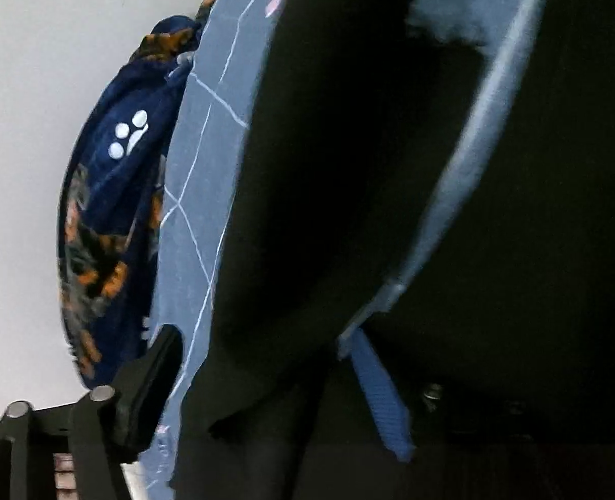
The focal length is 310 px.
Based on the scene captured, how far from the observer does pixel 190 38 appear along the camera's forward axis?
354mm

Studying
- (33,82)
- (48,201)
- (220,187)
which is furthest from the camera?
(48,201)

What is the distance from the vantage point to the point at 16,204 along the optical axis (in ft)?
1.28

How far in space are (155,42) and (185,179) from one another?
0.26 metres

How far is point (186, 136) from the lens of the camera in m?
0.31

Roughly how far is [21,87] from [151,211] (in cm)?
32.9

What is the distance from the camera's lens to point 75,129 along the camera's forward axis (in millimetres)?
385

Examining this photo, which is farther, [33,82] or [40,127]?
[40,127]

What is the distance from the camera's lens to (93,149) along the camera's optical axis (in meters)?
0.37

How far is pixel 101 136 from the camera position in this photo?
14.52 inches

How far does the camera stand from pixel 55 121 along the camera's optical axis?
0.36m

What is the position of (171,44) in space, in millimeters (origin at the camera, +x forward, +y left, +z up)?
(357, 191, 306)

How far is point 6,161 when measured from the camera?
0.34 m

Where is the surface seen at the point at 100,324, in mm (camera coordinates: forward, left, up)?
(425, 336, -125)

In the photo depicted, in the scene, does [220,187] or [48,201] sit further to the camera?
[48,201]

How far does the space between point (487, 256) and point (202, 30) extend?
46.0cm

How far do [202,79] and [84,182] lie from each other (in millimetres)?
247
